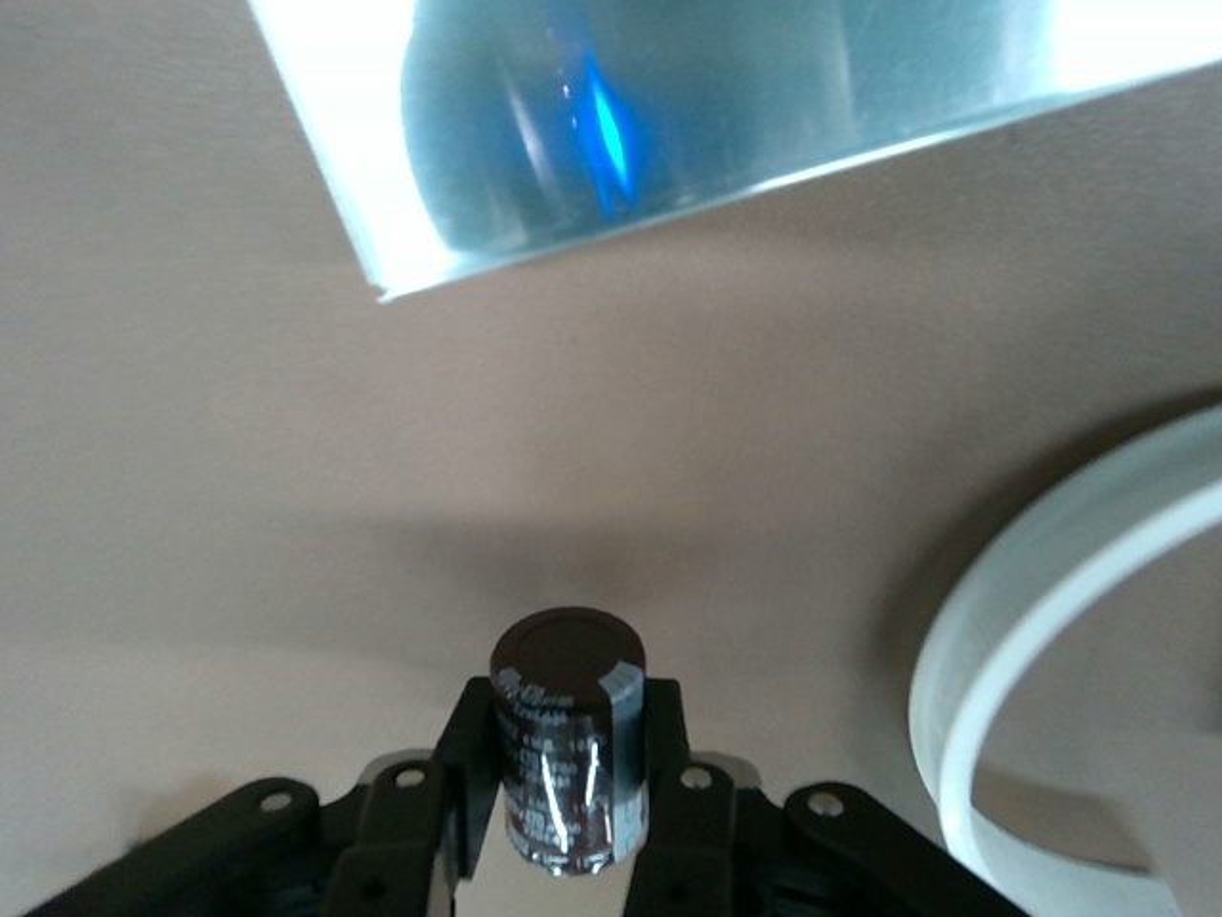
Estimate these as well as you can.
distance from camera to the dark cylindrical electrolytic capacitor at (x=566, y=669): 14 centimeters
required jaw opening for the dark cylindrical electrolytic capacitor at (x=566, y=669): 3 centimeters
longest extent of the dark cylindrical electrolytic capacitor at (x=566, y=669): 5 centimeters
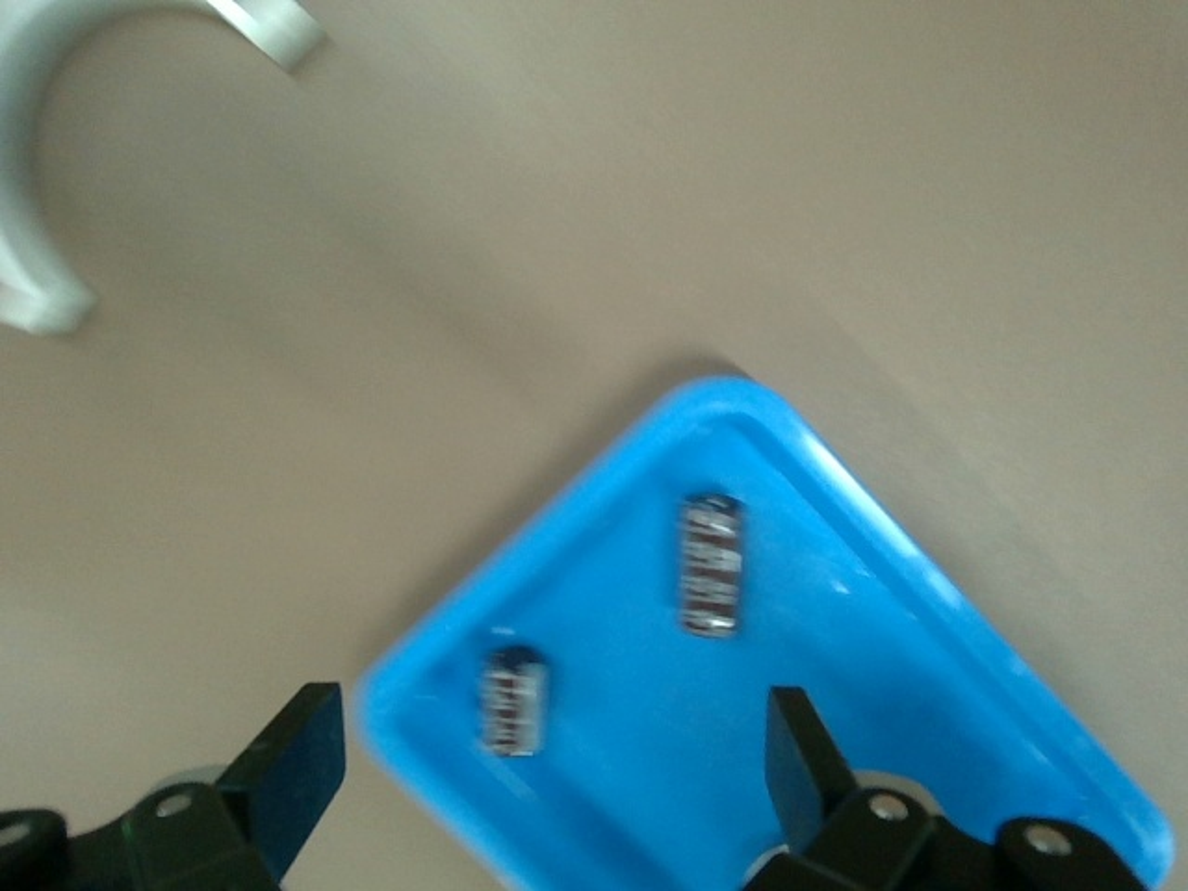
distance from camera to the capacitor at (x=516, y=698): 34 centimeters
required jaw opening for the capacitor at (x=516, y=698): 3 centimeters
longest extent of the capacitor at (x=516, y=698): 5 centimeters
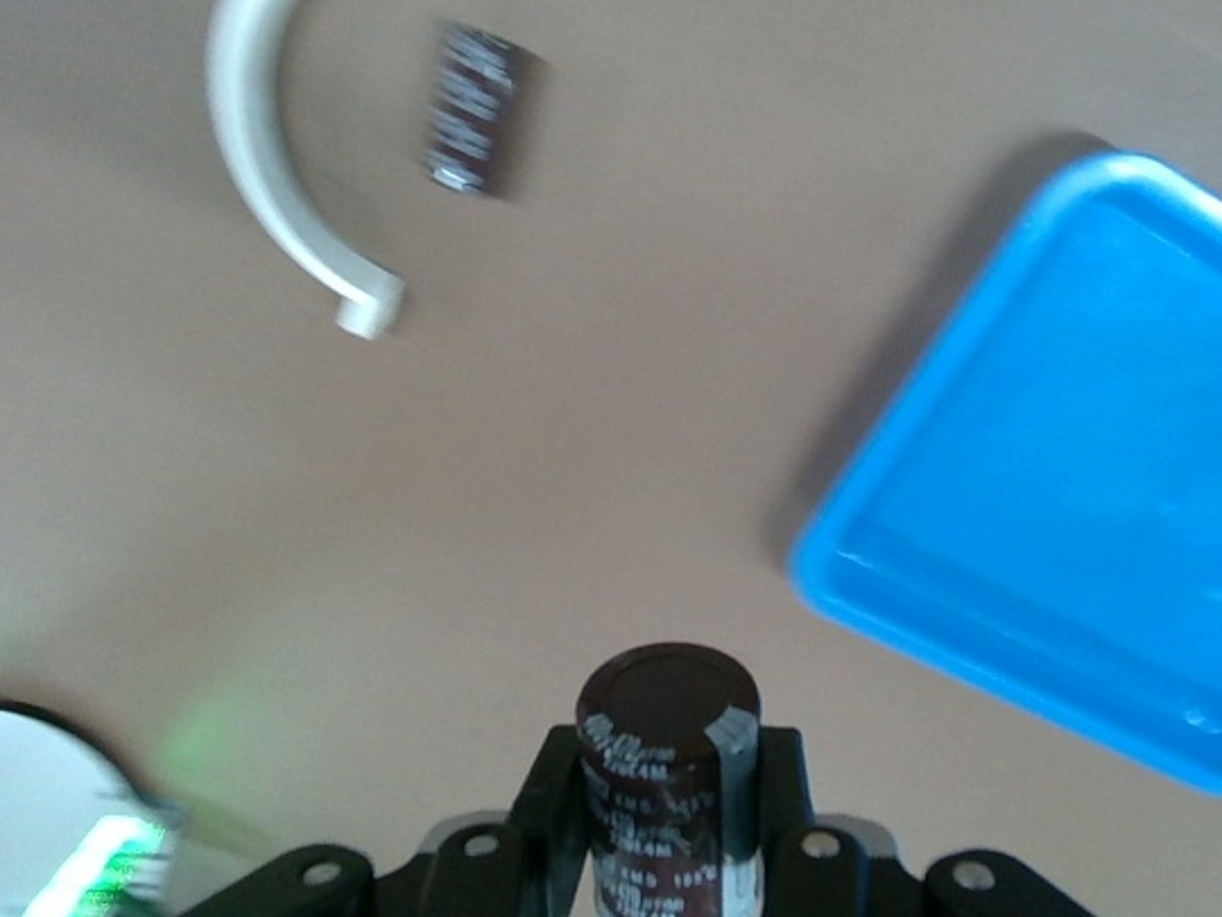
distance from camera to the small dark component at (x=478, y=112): 36 centimeters
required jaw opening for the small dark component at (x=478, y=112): 3 centimeters
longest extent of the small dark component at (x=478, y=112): 6 centimeters
